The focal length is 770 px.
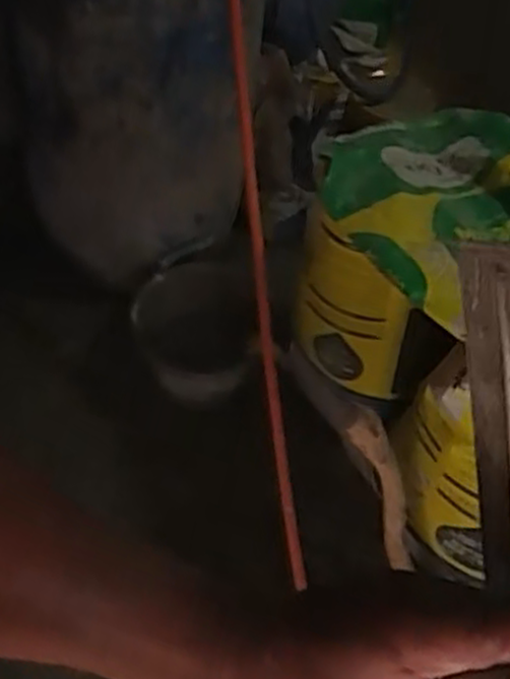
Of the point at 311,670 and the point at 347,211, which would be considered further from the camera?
the point at 347,211

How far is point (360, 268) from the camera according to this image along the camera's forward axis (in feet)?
4.079

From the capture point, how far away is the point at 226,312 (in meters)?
1.657

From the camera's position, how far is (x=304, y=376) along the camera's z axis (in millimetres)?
1564

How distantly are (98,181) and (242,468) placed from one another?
0.671 meters

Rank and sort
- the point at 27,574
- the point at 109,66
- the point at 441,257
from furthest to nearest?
1. the point at 109,66
2. the point at 441,257
3. the point at 27,574

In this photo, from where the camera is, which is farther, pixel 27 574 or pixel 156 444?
pixel 156 444

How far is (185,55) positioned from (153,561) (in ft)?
3.640

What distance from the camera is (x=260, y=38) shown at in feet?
5.341

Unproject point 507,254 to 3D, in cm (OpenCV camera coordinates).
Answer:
(9.9, -3.4, 30.9)

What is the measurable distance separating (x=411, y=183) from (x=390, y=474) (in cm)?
50.5

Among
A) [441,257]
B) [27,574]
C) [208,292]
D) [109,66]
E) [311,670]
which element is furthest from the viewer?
[208,292]

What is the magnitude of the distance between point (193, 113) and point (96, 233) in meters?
0.376

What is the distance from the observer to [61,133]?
1.537 meters

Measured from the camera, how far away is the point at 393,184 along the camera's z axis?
1179 mm

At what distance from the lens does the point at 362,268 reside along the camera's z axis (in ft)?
4.071

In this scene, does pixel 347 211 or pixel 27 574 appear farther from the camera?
pixel 347 211

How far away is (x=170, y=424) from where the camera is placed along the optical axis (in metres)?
1.678

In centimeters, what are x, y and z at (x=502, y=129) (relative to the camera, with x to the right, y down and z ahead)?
(39.0, -33.2, 121.5)

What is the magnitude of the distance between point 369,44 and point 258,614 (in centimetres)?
178.8

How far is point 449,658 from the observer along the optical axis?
0.322 m

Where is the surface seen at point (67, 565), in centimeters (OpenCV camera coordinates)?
(-8.7, 10.5, 36.4)

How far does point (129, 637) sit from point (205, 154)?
1242 mm
